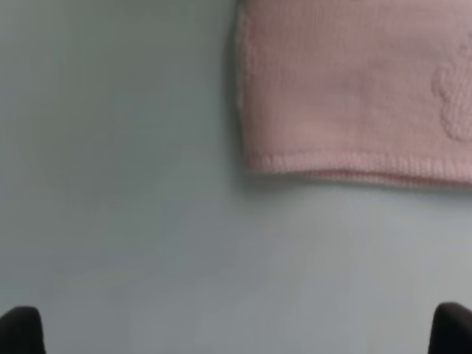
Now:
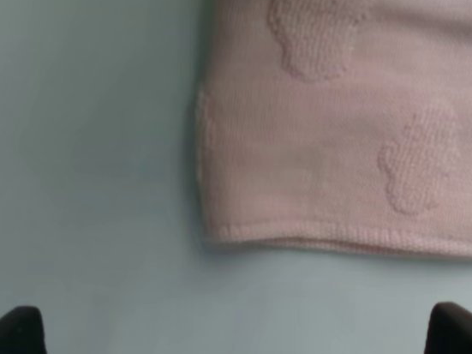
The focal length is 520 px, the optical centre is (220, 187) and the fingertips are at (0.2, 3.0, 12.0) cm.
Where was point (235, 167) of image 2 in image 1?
[278, 92]
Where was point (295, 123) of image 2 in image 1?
[341, 43]
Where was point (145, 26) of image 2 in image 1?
out of view
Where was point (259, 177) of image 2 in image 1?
[303, 104]
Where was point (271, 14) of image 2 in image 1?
out of view
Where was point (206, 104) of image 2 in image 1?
[246, 26]
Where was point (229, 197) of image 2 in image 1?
[271, 125]
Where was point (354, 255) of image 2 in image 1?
[404, 189]
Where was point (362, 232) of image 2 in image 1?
[414, 163]
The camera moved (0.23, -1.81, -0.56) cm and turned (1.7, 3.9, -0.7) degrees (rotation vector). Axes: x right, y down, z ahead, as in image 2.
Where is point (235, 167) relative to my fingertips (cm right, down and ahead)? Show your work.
Match in image 1: (278, 92)
Lens distortion: small
Without the rotation = (278, 92) rotated by (-1.7, -3.9, 0.7) degrees = (243, 109)
Parallax in y = 109 - 167 = -58 px
Pixels from centre = 109 - 187 = -78 px
Depth = (focal length * move down - pixels from centre * move ahead) / parallax = (520 * (-1.81) - (-78) * (-0.56)) / (-58) = (-941.2 - 43.68) / (-58) = -984.88 / (-58) = 17.0 cm
Right of the camera = (x - centre x) * depth / focal length = (235 - 220) * 17.0 / 520 = 0.5 cm
Down from the camera = (y - centre y) * depth / focal length = (167 - 187) * 17.0 / 520 = -0.7 cm
From the fingertips = (right, down, depth) - fingertips = (0.5, -0.7, 17.0) - (0.2, 3.0, 12.0) = (0.3, -3.7, 5.0) cm
Would closing now pinch that exact spot? no
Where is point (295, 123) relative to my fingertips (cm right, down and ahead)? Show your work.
Match in image 1: (341, 43)
Lens distortion: small
Without the rotation = (341, 43) rotated by (-1.7, -3.9, 0.7) degrees = (305, 63)
Parallax in y = 63 - 123 = -60 px
Pixels from centre = 63 - 187 = -124 px
Depth = (focal length * move down - pixels from centre * move ahead) / parallax = (520 * (-1.81) - (-124) * (-0.56)) / (-60) = (-941.2 - 69.44) / (-60) = -1010.64 / (-60) = 16.8 cm
Right of the camera = (x - centre x) * depth / focal length = (295 - 220) * 16.8 / 520 = 2.4 cm
Down from the camera = (y - centre y) * depth / focal length = (123 - 187) * 16.8 / 520 = -2.1 cm
From the fingertips = (right, down, depth) - fingertips = (2.4, -2.1, 16.8) - (0.2, 3.0, 12.0) = (2.2, -5.1, 4.8) cm
Would closing now pinch that exact spot? no
